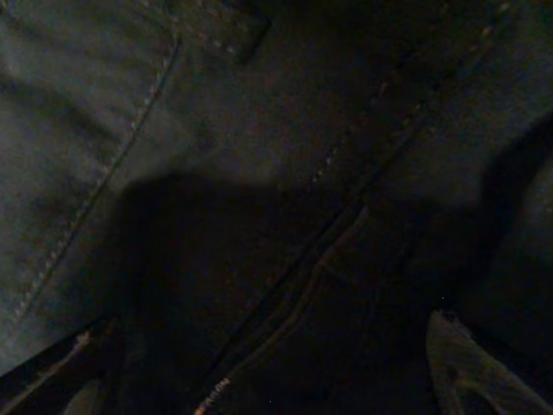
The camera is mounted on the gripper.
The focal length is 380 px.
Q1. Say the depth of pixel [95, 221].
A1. 12.7 cm

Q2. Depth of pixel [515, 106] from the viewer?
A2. 10.8 cm

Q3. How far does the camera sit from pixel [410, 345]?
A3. 10.5 cm

